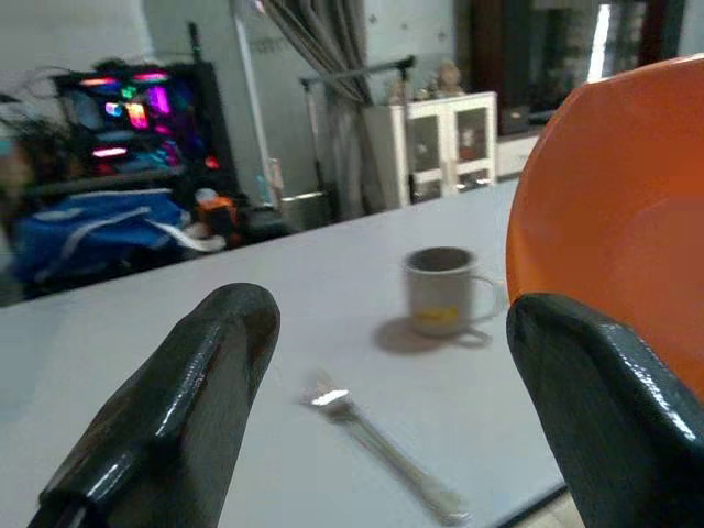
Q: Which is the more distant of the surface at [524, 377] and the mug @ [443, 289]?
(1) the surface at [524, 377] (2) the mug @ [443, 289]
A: 2
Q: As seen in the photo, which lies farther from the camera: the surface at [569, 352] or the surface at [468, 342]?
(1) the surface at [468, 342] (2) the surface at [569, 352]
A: 1
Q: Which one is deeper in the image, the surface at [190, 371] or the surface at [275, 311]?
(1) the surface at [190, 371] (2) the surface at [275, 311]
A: 2
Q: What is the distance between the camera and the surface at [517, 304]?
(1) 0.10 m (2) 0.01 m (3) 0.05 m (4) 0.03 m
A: 1
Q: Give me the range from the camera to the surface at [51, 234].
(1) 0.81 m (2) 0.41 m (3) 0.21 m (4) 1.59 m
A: 1
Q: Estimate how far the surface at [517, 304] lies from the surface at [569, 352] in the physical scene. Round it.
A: 0.02 m.
